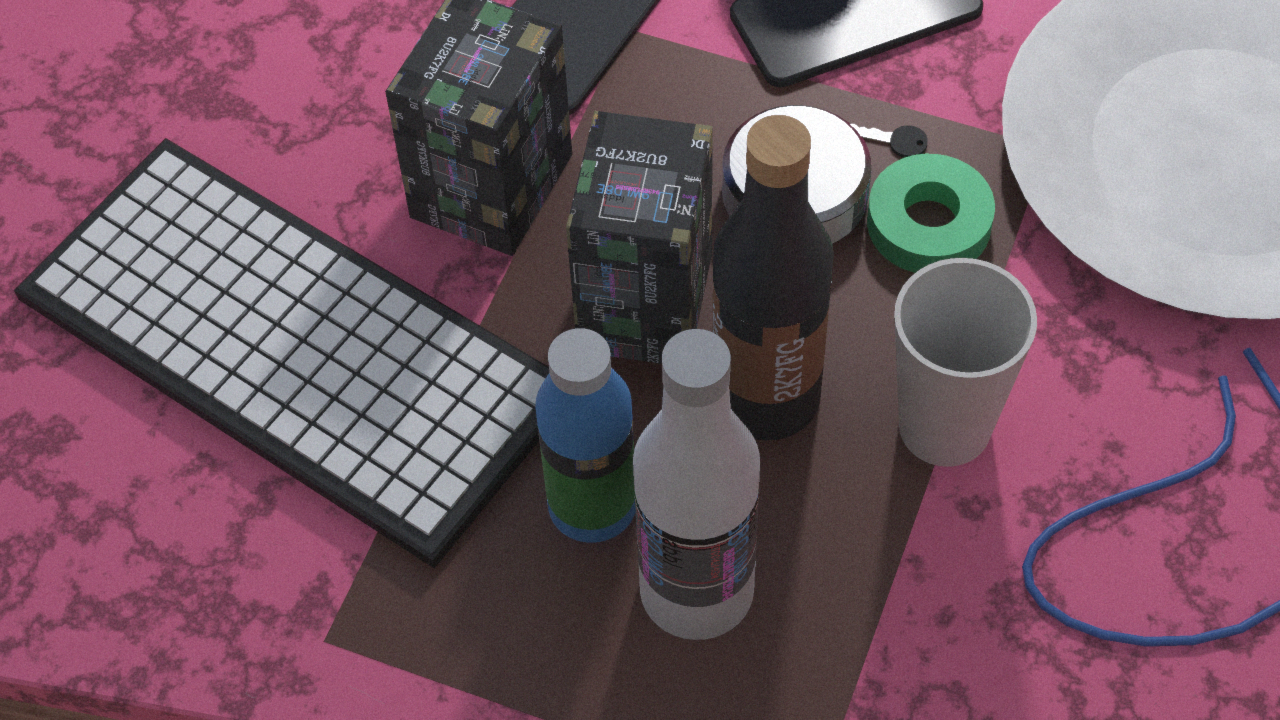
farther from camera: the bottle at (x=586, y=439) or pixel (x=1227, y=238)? It's pixel (x=1227, y=238).
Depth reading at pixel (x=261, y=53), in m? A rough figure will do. I'd say 1.4 meters.
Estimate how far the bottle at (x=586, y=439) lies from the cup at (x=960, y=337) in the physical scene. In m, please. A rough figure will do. Around 0.2 meters, point to point.
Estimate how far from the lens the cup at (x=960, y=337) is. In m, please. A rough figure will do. Roughly 1.2 meters.
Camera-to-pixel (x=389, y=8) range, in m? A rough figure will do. The camera is 1.4 meters from pixel (x=389, y=8).
